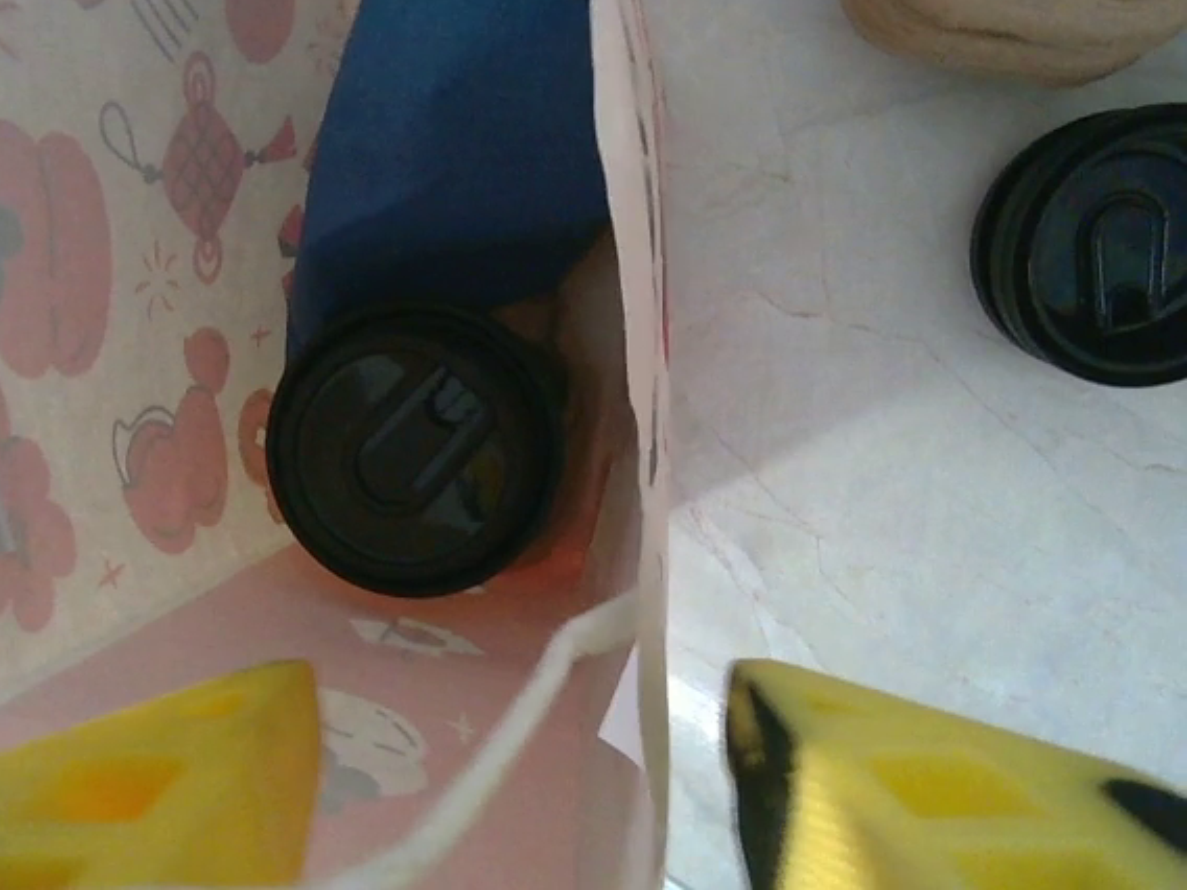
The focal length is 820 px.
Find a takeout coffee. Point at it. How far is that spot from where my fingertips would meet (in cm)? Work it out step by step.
Where the fingertips would meet: at (521, 701), depth ≈ 9.3 cm
Takeout coffee: at (412, 446), depth ≈ 23.4 cm
Ahead = object depth - fingertip depth = 23.4 - 9.3 = 14.1 cm
Right of the fingertips ≈ -2.9 cm
Down from the fingertips ≈ -2.0 cm
Straight-line distance = √(ahead² + right² + down²) = √(14.1² + (-2.9)² + (-2.0)²) = 14.5 cm
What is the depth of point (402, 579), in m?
0.24
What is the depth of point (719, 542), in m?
0.34
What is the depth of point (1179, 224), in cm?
27.5
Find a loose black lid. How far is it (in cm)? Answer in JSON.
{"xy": [1100, 241], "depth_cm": 27.7}
